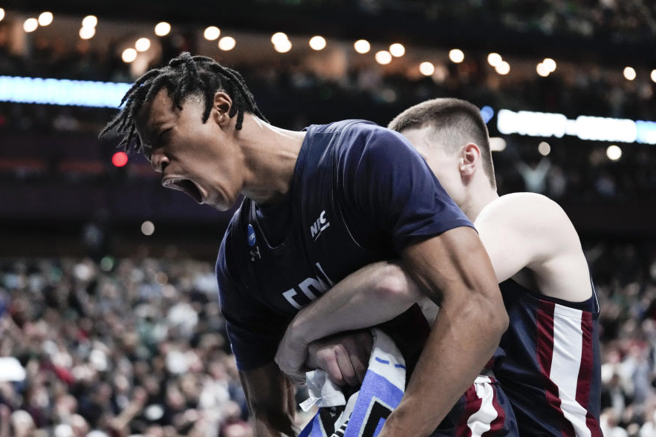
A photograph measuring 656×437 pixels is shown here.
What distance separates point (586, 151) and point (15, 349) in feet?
70.7

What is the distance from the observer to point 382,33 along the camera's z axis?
2894 cm

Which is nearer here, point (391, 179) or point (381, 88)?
point (391, 179)

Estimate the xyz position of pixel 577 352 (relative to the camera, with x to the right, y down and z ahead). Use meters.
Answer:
(0.77, 0.41, 2.91)

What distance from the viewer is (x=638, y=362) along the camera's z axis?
1518 centimetres

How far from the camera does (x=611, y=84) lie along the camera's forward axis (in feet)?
106

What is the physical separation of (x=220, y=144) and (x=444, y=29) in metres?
27.0

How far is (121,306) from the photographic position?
16200 millimetres

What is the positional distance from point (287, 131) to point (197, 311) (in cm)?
1426

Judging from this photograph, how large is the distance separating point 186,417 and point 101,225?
9.70 m

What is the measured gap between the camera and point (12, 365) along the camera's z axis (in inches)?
489

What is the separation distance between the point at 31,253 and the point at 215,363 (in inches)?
476

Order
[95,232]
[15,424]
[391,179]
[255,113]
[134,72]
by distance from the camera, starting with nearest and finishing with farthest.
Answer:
[391,179]
[255,113]
[15,424]
[95,232]
[134,72]

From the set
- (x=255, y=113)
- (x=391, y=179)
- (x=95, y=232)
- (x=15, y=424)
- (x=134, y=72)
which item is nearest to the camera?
(x=391, y=179)

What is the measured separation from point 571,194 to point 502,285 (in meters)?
25.7

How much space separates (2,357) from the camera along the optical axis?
495 inches

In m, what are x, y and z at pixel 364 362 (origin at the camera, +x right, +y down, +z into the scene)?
(0.10, 0.40, 2.59)

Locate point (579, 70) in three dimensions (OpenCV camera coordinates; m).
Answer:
(8.86, -5.20, 32.96)

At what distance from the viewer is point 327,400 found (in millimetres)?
2647

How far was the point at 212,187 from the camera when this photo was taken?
263 cm

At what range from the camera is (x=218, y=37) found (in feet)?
93.0

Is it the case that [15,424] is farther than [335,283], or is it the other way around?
[15,424]

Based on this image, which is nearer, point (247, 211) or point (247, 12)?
point (247, 211)
